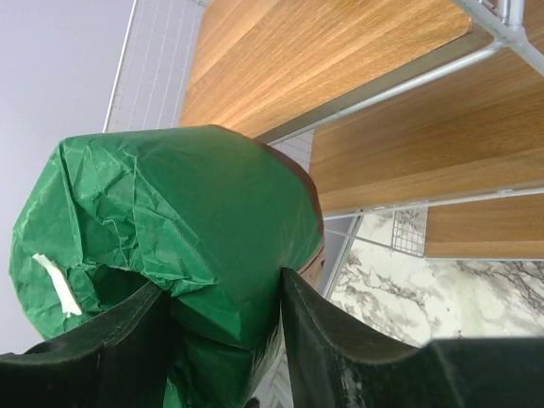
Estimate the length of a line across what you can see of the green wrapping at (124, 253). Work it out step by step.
Actual size ≈ 10.1 cm
Opposite edges: (26, 202), (279, 333)
Size in pixels = √((279 − 26)² + (333 − 202)²) = 285 px
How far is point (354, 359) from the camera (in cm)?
5.1
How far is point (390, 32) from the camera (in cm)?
14.1
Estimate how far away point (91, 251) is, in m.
0.12
